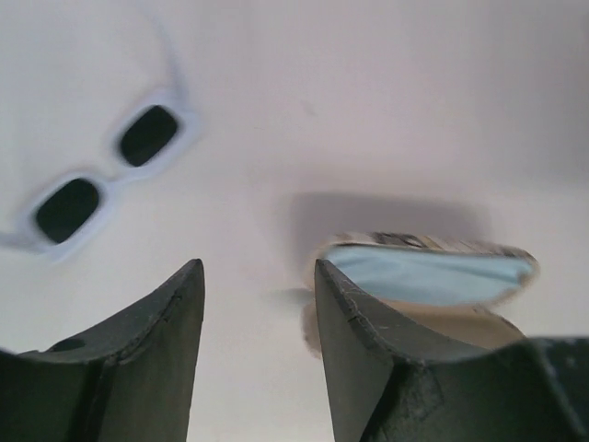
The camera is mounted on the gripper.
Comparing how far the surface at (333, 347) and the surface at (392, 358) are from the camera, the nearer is the surface at (392, 358).
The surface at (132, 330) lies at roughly 8.1 cm from the camera.
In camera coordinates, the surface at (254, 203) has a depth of 29.6 cm.
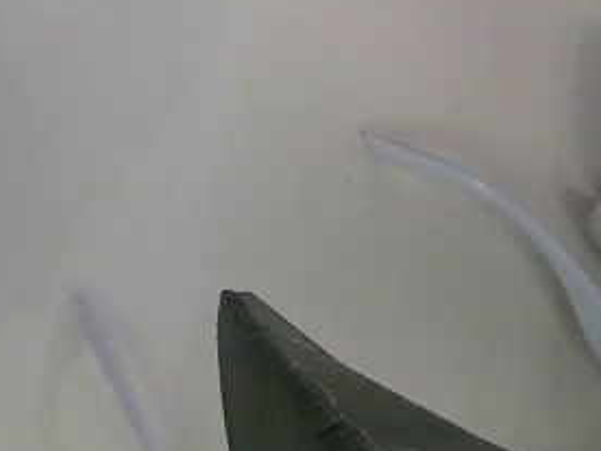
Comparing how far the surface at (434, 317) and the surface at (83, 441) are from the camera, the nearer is the surface at (83, 441).
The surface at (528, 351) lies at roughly 33.1 cm from the camera.
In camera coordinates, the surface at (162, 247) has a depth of 28.0 cm.
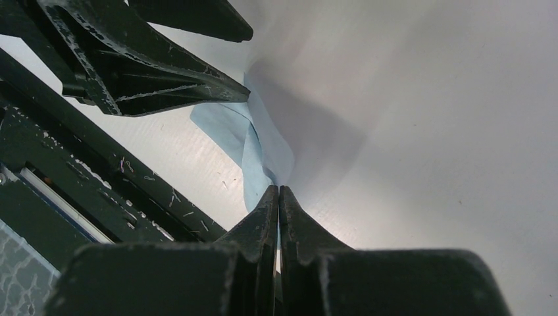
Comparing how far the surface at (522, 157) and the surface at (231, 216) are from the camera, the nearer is the surface at (522, 157).
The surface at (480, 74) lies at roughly 19.3 cm from the camera.
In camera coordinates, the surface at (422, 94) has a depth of 20.2 cm.
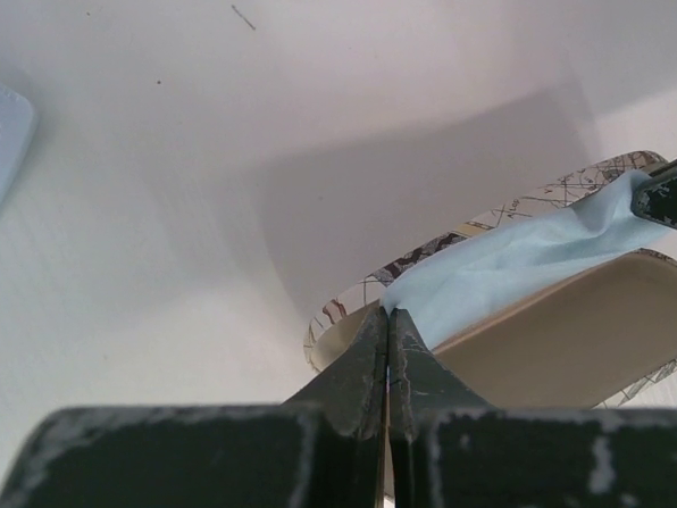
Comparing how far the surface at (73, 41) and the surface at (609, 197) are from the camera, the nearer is the surface at (609, 197).
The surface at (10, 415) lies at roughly 20.8 cm from the camera.
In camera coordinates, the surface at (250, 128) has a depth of 21.2 cm.
